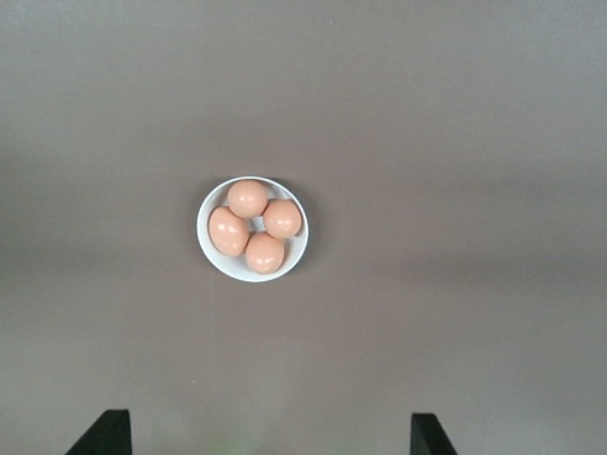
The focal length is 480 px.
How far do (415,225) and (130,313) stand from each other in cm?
36.9

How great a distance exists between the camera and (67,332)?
610 mm

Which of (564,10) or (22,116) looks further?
(22,116)

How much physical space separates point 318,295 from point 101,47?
36.1 centimetres

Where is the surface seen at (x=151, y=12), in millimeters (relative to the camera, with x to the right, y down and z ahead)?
(-152, -215, 486)

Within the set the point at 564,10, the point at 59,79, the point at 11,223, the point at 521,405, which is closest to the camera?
the point at 564,10

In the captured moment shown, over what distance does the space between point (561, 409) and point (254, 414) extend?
1.373ft

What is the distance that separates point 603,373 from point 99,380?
0.67m

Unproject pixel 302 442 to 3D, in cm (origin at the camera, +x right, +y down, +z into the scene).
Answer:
(-0.1, 30.4, 66.0)

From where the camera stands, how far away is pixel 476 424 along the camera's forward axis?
64.2 centimetres

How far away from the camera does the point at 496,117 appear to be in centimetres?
51.0

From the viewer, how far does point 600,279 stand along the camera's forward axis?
56.6 centimetres

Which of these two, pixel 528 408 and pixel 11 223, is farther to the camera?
pixel 528 408

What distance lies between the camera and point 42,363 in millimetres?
627

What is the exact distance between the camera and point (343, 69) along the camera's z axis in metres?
0.50

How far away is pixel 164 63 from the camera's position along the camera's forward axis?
0.50 m

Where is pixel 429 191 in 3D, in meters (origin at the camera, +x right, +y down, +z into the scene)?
(0.142, -0.040, 0.538)

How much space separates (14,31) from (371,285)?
473mm

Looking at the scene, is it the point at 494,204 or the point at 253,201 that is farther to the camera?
the point at 494,204

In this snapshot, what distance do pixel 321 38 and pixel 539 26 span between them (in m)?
0.22

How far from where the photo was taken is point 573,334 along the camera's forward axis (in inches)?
23.31

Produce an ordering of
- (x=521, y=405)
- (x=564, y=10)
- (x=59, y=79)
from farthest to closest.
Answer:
(x=521, y=405)
(x=59, y=79)
(x=564, y=10)

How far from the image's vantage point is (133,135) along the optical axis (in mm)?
526
